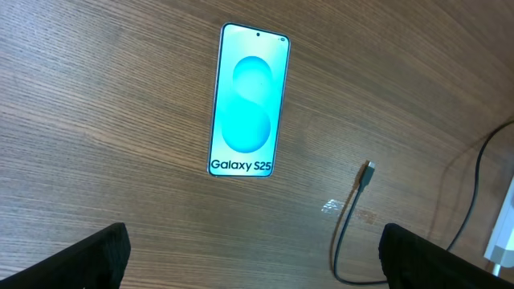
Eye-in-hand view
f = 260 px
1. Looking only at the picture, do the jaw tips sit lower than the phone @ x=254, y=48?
Yes.
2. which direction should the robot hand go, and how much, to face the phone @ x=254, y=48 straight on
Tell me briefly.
The offset is 0.3 centimeters left and 4.5 centimeters up.
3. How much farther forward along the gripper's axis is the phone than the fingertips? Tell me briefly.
19.6 centimeters or so.
